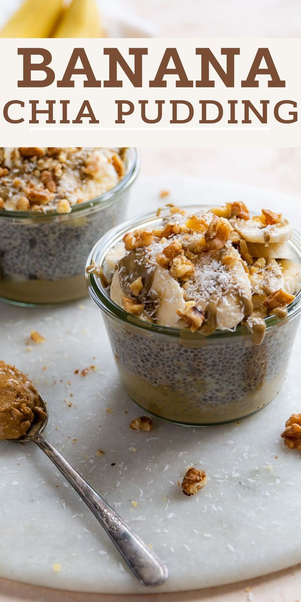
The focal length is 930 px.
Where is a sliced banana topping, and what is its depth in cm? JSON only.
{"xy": [262, 230], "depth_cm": 42.6}
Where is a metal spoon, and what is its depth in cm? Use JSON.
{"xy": [102, 512], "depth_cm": 39.7}
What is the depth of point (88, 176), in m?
0.519
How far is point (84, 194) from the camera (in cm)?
51.4
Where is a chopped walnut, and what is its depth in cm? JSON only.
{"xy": [232, 210], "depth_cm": 44.3}
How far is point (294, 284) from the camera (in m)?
0.427
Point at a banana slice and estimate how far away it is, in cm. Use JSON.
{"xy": [234, 298], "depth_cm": 40.0}
